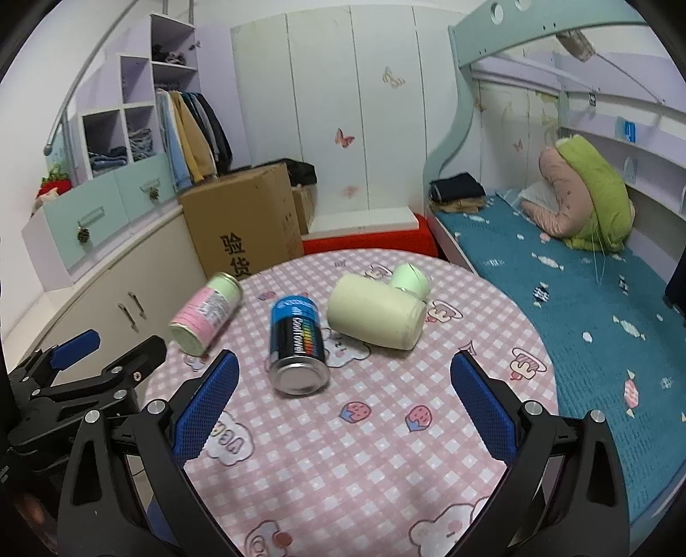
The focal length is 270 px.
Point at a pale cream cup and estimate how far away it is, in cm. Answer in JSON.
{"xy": [377, 317], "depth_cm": 29.8}
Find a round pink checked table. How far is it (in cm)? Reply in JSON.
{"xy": [386, 450], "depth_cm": 21.1}
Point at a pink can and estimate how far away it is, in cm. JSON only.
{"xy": [206, 313], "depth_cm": 34.7}
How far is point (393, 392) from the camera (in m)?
0.269
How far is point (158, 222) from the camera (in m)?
0.911
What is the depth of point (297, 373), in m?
0.253
